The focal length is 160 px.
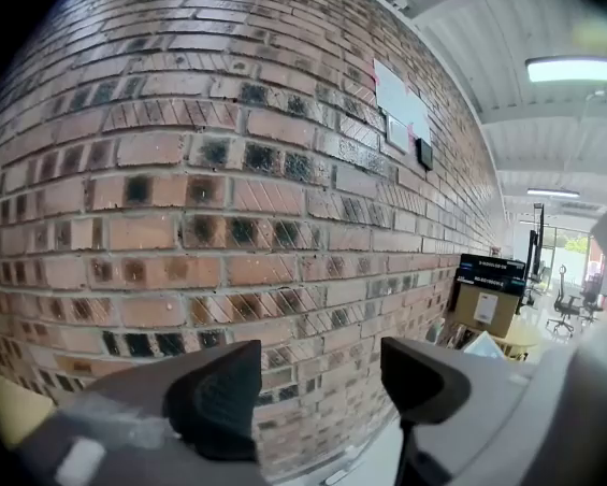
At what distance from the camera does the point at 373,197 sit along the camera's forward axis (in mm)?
347

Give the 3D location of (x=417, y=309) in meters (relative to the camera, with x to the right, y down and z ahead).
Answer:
(0.421, 0.241, 0.488)

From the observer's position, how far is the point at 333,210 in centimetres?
30.6

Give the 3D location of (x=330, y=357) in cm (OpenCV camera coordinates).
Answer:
(6.1, 27.5, 33.2)

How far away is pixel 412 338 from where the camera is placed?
0.502 metres

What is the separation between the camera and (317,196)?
29.1cm

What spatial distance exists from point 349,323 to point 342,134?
1.377ft

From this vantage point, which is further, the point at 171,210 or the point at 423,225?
the point at 423,225

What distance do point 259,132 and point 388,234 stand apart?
35.5cm

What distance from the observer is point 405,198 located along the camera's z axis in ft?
1.303

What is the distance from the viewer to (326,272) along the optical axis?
0.311 m

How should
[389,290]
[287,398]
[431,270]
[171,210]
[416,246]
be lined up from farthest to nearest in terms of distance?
[431,270], [416,246], [389,290], [287,398], [171,210]

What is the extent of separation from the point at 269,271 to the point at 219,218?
112 mm

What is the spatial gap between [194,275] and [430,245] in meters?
0.669

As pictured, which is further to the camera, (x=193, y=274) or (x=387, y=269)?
(x=387, y=269)

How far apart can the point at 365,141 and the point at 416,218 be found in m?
0.275

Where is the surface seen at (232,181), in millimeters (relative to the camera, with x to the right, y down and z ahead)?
(-107, -94, 233)

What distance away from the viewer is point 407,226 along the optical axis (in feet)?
1.352

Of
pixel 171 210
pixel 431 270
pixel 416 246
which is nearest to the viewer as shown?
pixel 171 210

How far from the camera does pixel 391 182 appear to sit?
37.0cm

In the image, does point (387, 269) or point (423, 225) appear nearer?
point (387, 269)

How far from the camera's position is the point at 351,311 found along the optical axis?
0.349 metres

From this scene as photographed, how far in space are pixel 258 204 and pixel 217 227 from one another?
70 mm
